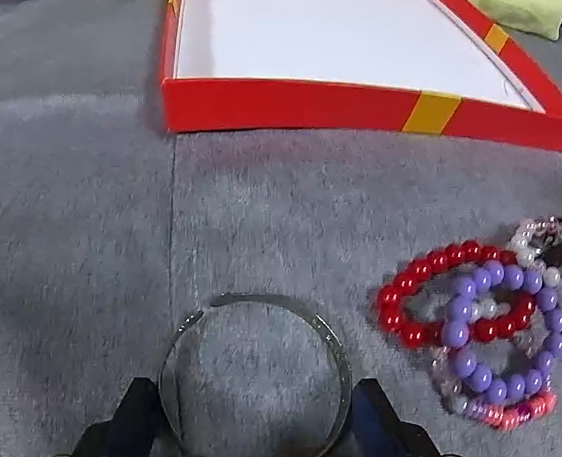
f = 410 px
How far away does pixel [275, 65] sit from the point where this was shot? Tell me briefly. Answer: The camera is 23.8 centimeters from pixel [275, 65].
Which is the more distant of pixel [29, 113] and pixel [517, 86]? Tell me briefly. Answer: Pixel [517, 86] sits farther back.
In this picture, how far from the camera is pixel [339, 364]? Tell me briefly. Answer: That's 13.1 centimeters.
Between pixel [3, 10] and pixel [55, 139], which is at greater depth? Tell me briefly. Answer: Pixel [3, 10] is further.
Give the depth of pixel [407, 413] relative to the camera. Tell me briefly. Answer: About 12.3 centimeters from the camera.
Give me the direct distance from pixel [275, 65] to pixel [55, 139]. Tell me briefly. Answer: Close to 13.5 centimeters.
